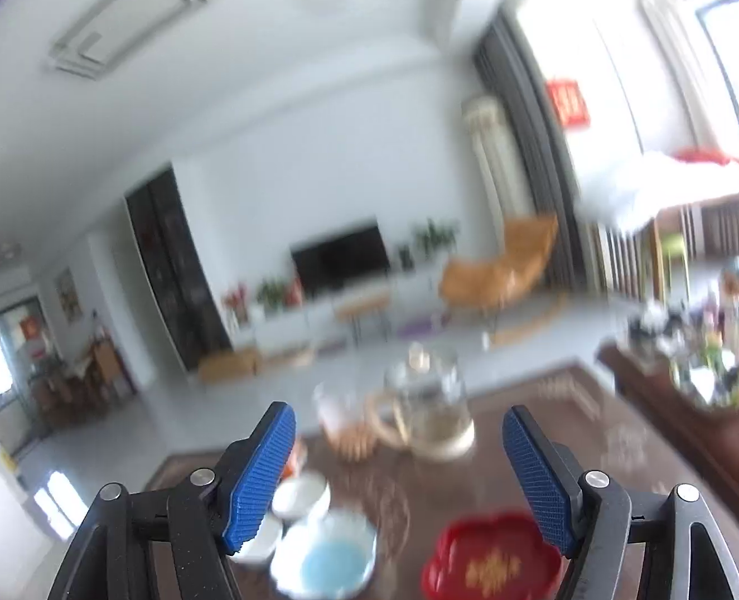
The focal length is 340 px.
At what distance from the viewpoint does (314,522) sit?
19.01 inches

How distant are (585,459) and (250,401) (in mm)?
2501

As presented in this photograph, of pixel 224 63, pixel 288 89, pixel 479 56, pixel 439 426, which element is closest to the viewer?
pixel 439 426

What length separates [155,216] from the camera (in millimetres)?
3112

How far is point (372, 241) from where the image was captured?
120.95 inches

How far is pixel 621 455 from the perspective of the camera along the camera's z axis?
41.6 centimetres

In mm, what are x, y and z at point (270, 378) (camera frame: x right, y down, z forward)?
(-867, 677, 2864)

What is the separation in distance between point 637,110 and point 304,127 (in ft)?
9.675

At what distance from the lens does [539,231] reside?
2079 mm

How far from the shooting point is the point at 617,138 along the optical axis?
189.1 cm

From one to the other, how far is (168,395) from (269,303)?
165.7 centimetres

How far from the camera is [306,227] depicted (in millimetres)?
3144

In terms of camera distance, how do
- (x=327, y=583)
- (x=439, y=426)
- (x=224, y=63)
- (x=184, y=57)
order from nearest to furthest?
(x=327, y=583), (x=439, y=426), (x=184, y=57), (x=224, y=63)

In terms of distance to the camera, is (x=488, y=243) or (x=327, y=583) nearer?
(x=327, y=583)

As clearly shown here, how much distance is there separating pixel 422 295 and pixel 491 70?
2.124m

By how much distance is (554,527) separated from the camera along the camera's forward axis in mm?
70

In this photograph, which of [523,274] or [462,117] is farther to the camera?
[462,117]

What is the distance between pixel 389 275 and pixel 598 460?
2.747 metres

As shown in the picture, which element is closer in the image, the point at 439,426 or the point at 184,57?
the point at 439,426

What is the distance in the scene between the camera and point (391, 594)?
345 millimetres

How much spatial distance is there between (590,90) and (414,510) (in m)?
2.822

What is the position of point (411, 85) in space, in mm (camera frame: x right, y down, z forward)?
(353, -2013, 2760)

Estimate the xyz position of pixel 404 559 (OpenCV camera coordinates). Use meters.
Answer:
(0.044, 0.383, 0.404)
